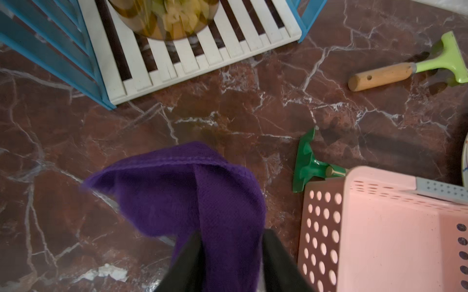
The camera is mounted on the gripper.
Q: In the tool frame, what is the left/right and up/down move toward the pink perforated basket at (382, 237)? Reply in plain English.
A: Move 19.1 centimetres to the right and 10.5 centimetres down.
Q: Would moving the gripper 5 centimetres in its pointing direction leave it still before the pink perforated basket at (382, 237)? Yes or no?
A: yes
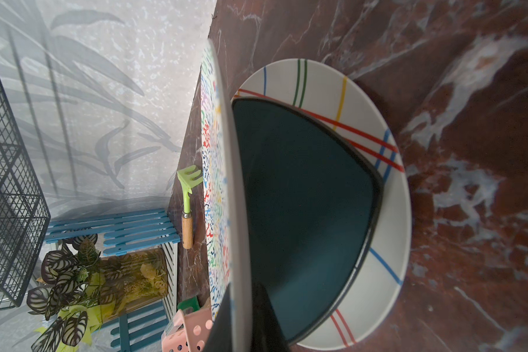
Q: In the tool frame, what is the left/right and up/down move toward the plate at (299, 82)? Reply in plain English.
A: Move 4.4 centimetres to the right and 8.0 centimetres up.
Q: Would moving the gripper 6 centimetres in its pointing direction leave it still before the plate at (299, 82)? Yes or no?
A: yes
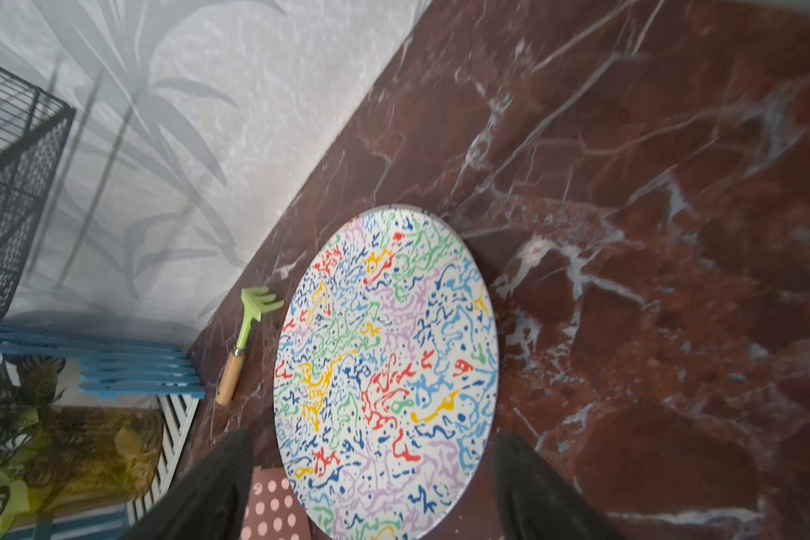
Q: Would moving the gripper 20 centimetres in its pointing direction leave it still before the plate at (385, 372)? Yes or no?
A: no
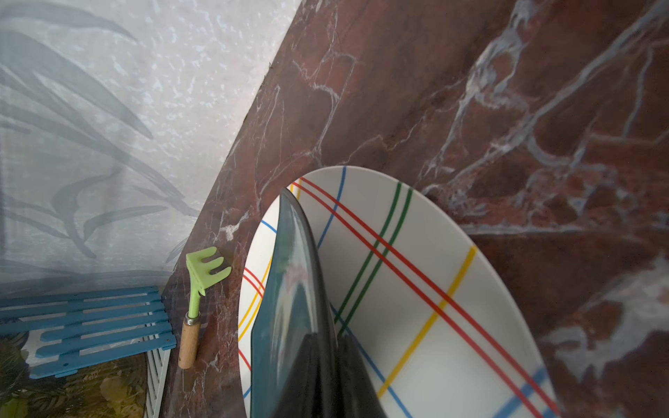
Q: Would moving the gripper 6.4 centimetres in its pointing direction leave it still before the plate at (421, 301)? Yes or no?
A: no
